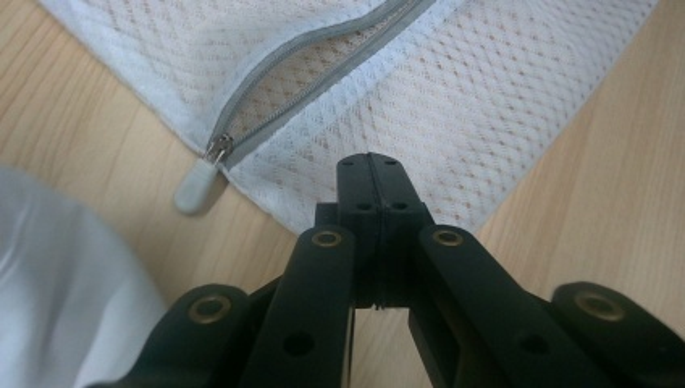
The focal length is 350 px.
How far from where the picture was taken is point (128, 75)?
0.131 m

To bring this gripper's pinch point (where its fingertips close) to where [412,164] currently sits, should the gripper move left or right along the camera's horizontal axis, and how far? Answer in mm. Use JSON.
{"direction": "right", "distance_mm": 23}

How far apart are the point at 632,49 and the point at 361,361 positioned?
192mm

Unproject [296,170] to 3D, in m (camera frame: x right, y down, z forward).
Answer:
(-0.016, -0.008, 0.120)

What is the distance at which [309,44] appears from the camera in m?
0.142

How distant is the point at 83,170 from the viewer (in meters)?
0.122

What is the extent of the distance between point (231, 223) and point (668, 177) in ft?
0.617

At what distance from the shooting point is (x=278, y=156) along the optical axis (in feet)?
0.400

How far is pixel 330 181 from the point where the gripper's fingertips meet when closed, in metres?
0.017

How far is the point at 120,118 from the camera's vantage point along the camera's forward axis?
0.418 ft

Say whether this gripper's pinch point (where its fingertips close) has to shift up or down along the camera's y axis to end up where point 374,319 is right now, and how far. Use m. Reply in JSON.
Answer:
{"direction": "down", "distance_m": 0.049}

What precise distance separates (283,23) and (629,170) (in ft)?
0.531

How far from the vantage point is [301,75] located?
14.0 centimetres

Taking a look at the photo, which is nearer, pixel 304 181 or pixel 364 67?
pixel 304 181

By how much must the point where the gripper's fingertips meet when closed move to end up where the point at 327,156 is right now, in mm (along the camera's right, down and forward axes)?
(-10, -9, 18)

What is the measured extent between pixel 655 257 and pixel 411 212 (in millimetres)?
132

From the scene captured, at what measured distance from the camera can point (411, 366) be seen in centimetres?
12.2

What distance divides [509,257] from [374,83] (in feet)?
0.288

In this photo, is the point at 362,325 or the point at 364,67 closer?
the point at 362,325

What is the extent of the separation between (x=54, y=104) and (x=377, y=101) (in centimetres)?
11.9

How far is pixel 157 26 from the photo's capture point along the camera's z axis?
137 mm

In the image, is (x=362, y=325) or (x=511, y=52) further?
(x=511, y=52)

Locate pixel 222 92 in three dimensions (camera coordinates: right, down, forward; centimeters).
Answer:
(-4.5, -3.8, 13.2)

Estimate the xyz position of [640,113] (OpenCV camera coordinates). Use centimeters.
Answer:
(13.8, -3.7, 16.1)

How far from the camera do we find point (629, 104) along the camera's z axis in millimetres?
161
